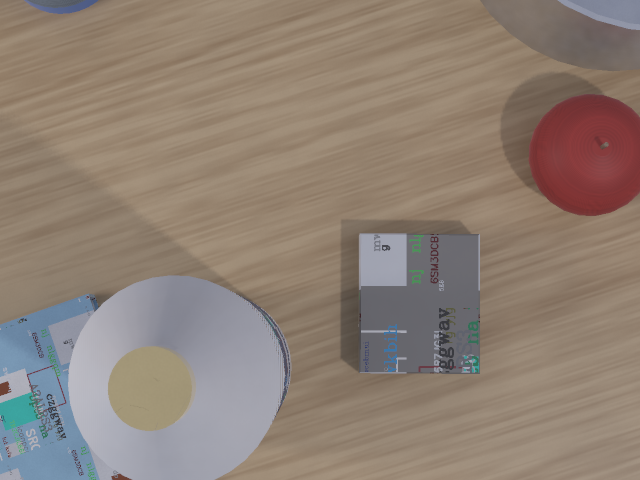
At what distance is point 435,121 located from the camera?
2.596 ft

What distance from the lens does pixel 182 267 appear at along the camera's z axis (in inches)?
30.90

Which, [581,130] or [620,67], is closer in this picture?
[581,130]

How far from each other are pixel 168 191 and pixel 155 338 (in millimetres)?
296

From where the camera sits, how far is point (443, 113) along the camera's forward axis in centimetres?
79.2

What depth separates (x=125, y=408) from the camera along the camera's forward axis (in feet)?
1.542

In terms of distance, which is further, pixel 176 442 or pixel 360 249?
pixel 360 249

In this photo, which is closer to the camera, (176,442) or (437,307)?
(176,442)

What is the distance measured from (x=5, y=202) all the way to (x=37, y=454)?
0.495 ft

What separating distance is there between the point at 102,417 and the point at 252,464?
0.270 m

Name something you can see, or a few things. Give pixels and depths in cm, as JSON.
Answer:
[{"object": "box", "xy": [419, 303], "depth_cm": 75.8}]

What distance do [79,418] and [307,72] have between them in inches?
12.57

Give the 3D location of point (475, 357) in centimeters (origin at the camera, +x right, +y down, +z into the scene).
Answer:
(8.9, 6.7, 75.5)

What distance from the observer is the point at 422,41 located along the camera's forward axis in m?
0.795

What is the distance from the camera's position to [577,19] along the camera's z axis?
2.274ft

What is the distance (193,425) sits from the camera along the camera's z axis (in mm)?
502

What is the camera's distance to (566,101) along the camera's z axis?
0.749 meters

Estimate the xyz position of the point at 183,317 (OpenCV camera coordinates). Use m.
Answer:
(-0.054, 0.030, 0.519)
